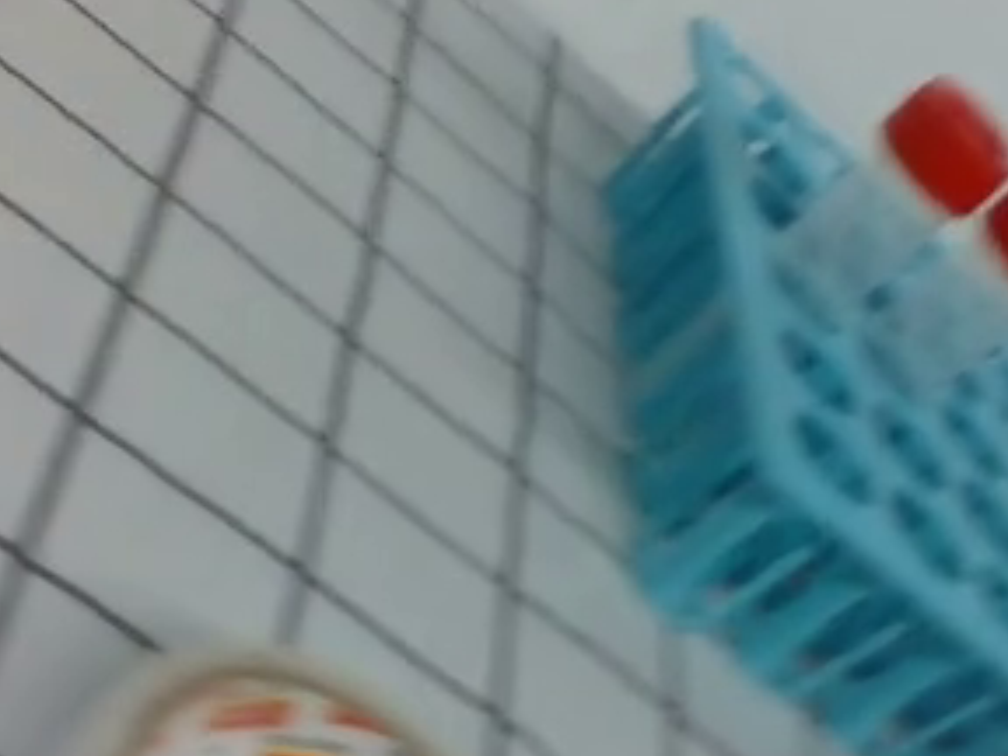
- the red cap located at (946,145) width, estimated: 1.1 inches.
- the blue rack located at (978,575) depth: 18.9 inches.
